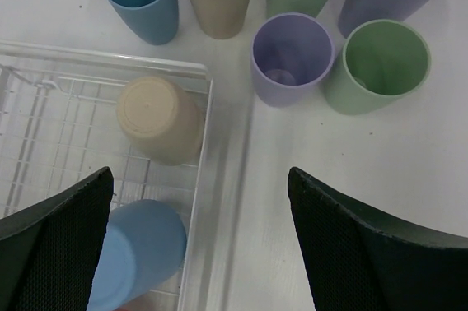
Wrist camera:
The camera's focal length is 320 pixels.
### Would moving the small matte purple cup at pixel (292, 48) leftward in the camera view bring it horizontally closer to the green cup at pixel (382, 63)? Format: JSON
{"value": "no"}

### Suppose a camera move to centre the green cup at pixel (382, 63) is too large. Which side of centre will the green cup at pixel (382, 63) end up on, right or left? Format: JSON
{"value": "left"}

